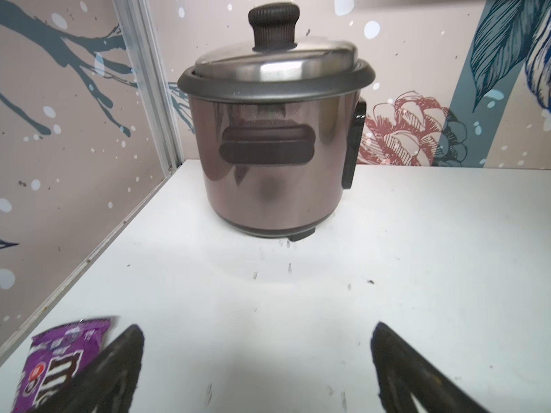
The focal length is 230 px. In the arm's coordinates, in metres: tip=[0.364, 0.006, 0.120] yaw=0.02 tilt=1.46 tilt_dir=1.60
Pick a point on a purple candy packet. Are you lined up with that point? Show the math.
Purple candy packet: at (65, 360)
Where the gripper would land if lowered vertically: below the picture
Offset right in the picture: about -0.152 m
Offset up in the picture: about 0.036 m
Picture right, in the arm's axes = (cos(yaw), sin(yaw)) = (cos(0.02), sin(0.02)) = (1.000, 0.020)
Picture up, in the arm's axes = (-sin(yaw), cos(yaw)) = (-0.020, 1.000)
Move = offset right * picture right + offset up * picture up = -0.152 * (1.000, 0.020) + 0.036 * (-0.020, 1.000) = (-0.153, 0.033) m
New position = tip + move = (0.364, 0.006) + (-0.153, 0.033) = (0.211, 0.039) m
Length of the move = sqrt((-0.153)^2 + 0.033^2) = 0.157 m
Lined up (within 0.02 m)? 0.157 >= 0.02, so no
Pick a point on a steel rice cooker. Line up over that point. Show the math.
Steel rice cooker: at (276, 143)
Where the gripper would land if lowered vertically: below the picture
Offset right in the picture: about 0.017 m
Offset up in the picture: about 0.124 m
Picture right, in the arm's axes = (cos(yaw), sin(yaw)) = (cos(0.02), sin(0.02)) = (1.000, 0.020)
Picture up, in the arm's axes = (-sin(yaw), cos(yaw)) = (-0.020, 1.000)
Move = offset right * picture right + offset up * picture up = 0.017 * (1.000, 0.020) + 0.124 * (-0.020, 1.000) = (0.015, 0.124) m
New position = tip + move = (0.364, 0.006) + (0.015, 0.124) = (0.379, 0.130) m
Length of the move = sqrt(0.015^2 + 0.124^2) = 0.125 m
Lined up to begin with (within 0.02 m)? 0.125 >= 0.02, so no
